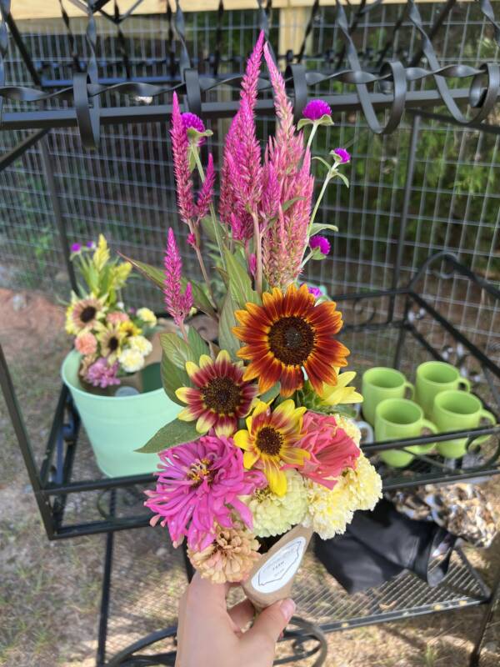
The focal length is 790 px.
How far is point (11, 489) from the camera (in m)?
1.693
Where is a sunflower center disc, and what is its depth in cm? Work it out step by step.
Position in the image: (292, 340)
Endpoints: (287, 318), (295, 364)
Apparent size = √((295 − 287)² + (364 − 318)²) = 47 px
Physical size ≈ 3.7 cm
Depth = focal length × physical size / apparent size = 790 × 3.7 / 47 = 62.2 cm
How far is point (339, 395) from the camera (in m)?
0.675
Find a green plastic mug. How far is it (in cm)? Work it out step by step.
Position in the image: (401, 429)
Endpoints: (397, 398), (406, 465)
Apparent size = √((406 − 397)² + (465 − 398)²) = 68 px
Physical size ≈ 9.4 cm
Depth = focal length × physical size / apparent size = 790 × 9.4 / 68 = 109.2 cm
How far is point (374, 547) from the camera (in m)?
1.150
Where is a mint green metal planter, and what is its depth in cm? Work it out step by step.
Position in the image: (119, 422)
Endpoints: (62, 363), (157, 462)
Apparent size = √((157 − 62)² + (462 − 363)²) = 137 px
Physical size ≈ 20.8 cm
Depth = focal length × physical size / apparent size = 790 × 20.8 / 137 = 119.9 cm
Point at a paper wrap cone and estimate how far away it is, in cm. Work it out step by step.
Position in the image: (277, 569)
Endpoints: (253, 605), (306, 528)
Apparent size = √((306 − 253)² + (605 − 528)²) = 93 px
Physical size ≈ 8.7 cm
Depth = focal length × physical size / apparent size = 790 × 8.7 / 93 = 73.9 cm
